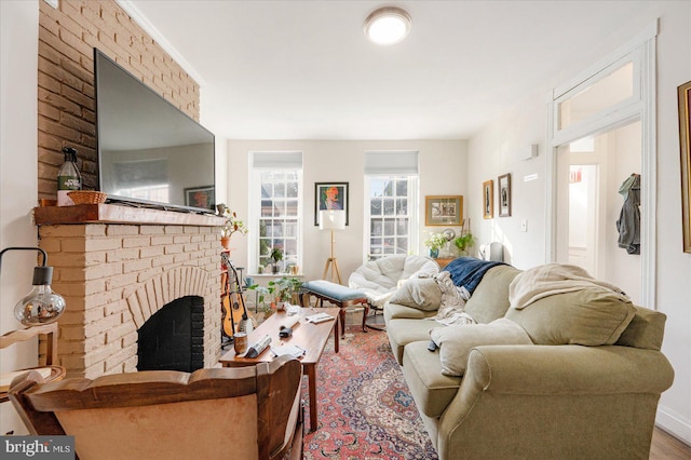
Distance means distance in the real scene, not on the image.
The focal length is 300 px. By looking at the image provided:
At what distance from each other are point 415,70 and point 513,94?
126cm

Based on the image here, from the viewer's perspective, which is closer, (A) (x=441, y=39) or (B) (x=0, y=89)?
(B) (x=0, y=89)

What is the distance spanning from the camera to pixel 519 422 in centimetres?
133

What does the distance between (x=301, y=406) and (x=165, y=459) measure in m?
0.83

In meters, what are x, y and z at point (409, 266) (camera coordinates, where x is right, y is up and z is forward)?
(0.90, -0.51, 4.16)

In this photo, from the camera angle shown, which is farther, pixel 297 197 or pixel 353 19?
pixel 297 197

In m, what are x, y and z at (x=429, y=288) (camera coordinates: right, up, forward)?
(0.76, -0.53, 2.69)

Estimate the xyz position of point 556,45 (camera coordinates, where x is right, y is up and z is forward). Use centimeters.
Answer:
(162, 142, 229)

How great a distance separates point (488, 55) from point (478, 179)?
2210 millimetres

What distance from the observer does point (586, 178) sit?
12.7 feet

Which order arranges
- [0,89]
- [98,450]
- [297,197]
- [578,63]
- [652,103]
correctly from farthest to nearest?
[297,197]
[578,63]
[652,103]
[0,89]
[98,450]

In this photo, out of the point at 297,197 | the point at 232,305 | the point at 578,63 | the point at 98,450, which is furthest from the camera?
the point at 297,197

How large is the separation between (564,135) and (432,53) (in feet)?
4.65

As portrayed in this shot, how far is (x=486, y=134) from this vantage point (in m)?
4.12

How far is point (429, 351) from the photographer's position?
1837 mm

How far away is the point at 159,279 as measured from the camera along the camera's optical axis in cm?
191

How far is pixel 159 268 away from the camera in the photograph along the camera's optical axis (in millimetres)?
1924

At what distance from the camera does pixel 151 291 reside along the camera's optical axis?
183 centimetres

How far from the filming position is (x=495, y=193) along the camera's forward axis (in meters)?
3.86

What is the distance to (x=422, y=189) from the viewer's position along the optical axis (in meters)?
4.73

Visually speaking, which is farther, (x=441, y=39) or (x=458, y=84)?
(x=458, y=84)

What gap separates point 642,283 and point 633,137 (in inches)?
96.2

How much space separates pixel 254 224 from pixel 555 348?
429cm
